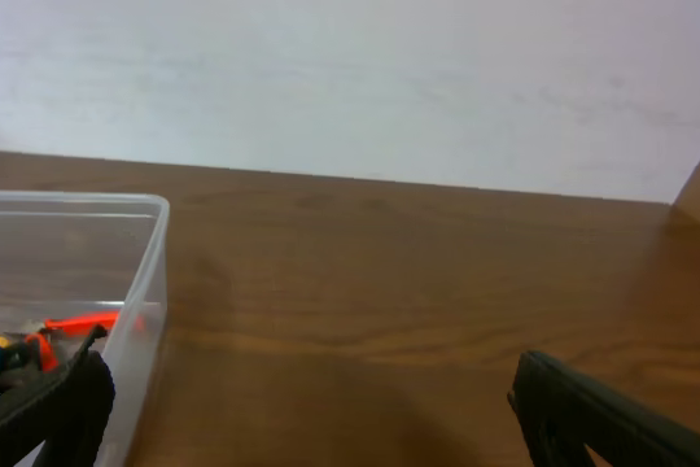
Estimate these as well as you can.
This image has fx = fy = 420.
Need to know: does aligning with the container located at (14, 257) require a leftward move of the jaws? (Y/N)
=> Y
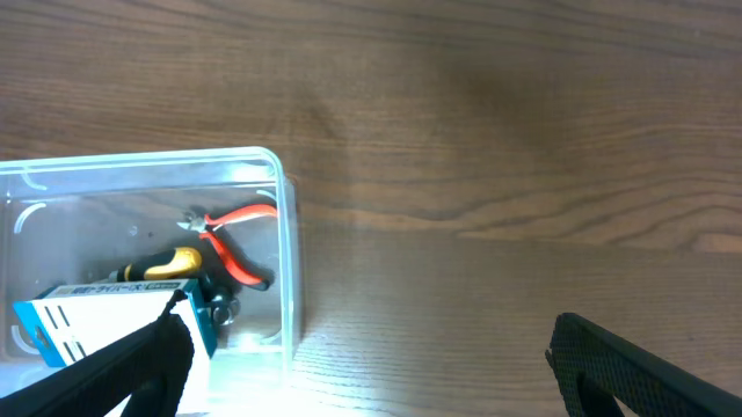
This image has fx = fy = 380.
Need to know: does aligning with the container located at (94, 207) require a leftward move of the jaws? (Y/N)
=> Y
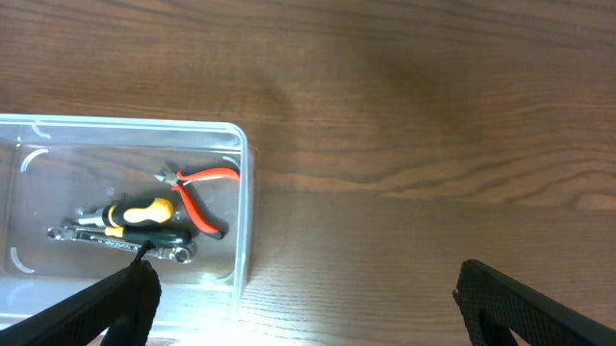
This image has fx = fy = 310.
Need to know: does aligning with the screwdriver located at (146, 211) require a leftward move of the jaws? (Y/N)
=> Y
